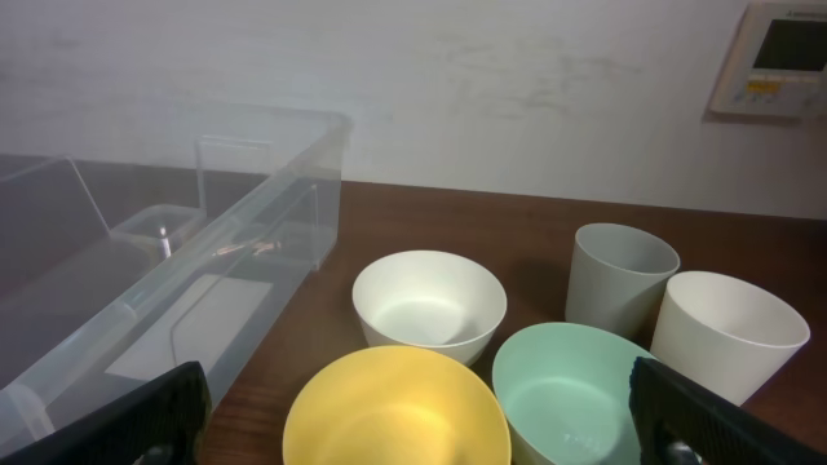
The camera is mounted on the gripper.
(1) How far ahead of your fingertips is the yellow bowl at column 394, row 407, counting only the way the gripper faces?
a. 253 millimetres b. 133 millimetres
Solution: b.
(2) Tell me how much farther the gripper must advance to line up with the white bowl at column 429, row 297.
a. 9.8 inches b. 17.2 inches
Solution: a.
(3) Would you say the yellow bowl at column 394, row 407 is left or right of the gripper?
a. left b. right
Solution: a.
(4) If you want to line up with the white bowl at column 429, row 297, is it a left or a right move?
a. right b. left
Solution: a.
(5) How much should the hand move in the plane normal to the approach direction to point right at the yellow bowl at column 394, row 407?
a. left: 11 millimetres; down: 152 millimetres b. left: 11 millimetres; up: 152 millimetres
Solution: a.
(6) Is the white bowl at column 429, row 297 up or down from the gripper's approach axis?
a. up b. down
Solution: b.
